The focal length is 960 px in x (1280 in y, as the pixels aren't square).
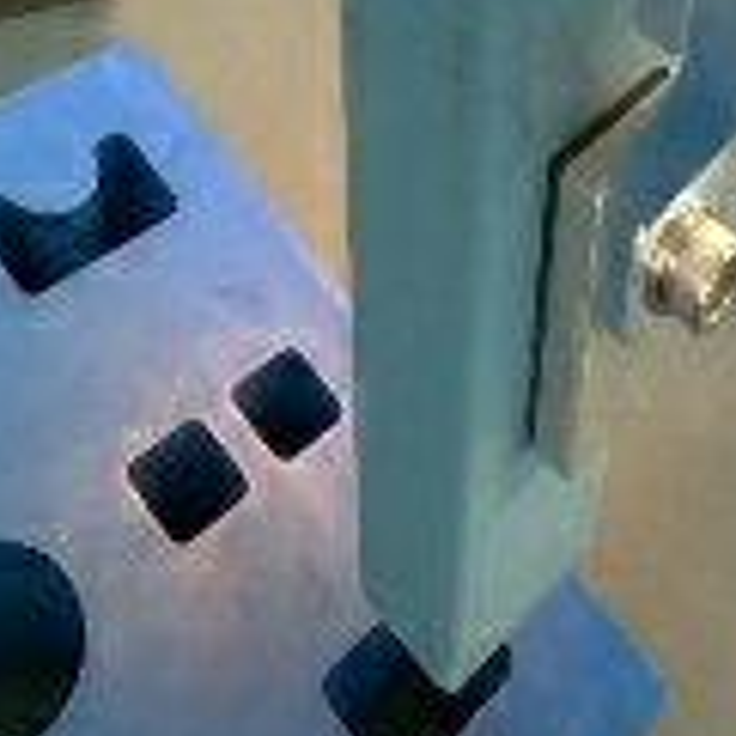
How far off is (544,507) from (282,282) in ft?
0.46

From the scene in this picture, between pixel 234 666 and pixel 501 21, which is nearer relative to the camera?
pixel 501 21

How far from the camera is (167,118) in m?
0.31

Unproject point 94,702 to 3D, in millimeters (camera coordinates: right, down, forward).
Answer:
(-60, 56, 210)

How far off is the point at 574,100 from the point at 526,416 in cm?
4.0

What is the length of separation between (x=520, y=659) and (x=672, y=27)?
0.503 feet

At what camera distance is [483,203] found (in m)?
0.11

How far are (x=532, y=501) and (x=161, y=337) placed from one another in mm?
140

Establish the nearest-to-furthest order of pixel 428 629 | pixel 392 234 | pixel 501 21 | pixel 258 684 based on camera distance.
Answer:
1. pixel 501 21
2. pixel 392 234
3. pixel 428 629
4. pixel 258 684

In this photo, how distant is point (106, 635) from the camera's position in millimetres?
219

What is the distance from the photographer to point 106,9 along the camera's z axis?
1.360 ft

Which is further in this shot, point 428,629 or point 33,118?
point 33,118

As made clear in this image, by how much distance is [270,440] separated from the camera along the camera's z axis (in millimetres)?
284

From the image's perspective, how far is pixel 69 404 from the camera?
0.25 metres

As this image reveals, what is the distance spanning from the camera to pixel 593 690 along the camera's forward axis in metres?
0.23

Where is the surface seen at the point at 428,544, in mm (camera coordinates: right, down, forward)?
(10, 22, 153)

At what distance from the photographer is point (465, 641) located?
0.16 m

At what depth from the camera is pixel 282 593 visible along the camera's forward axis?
0.23m

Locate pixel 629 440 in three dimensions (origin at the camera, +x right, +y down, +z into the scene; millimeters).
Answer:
(95, 20, 339)

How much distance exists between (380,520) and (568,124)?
0.07 meters

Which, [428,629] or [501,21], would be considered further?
[428,629]

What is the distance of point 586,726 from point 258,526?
89 millimetres

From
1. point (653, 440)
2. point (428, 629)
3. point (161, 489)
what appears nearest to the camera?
point (428, 629)
